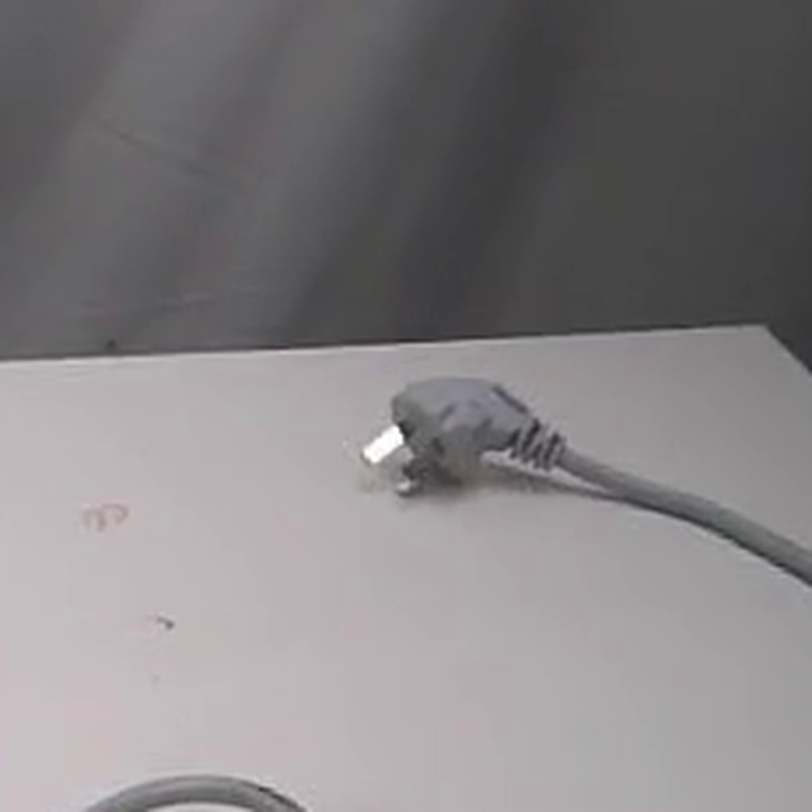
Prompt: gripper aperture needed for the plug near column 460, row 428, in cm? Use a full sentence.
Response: The plug near column 460, row 428 is approximately 3.4 cm in width.

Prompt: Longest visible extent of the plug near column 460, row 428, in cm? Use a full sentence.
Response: In real life, the plug near column 460, row 428 is about 5.9 cm long.

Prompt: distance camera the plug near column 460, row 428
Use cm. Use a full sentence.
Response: In this image, the depth of the plug near column 460, row 428 is roughly 57.5 cm.

